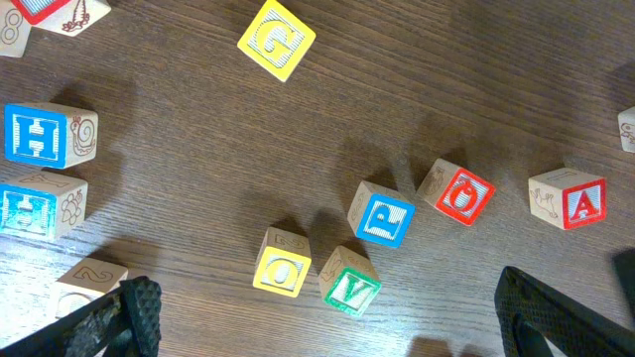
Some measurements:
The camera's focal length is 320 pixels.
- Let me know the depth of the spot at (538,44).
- I'd estimate 21.2 cm.
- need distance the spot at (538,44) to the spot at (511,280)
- ~19.8 cm
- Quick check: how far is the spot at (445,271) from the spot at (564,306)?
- 19.5 cm
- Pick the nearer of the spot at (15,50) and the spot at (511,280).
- the spot at (511,280)
